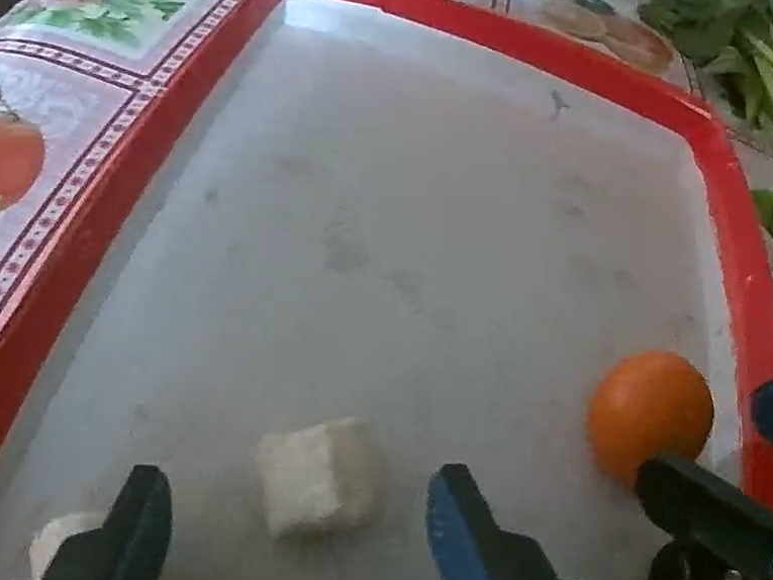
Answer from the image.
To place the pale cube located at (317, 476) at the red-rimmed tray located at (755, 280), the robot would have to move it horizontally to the right in the image.
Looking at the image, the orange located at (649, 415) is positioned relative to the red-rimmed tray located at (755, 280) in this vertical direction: down.
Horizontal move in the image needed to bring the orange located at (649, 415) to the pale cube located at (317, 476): left.
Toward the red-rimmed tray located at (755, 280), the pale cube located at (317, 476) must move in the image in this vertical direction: up.
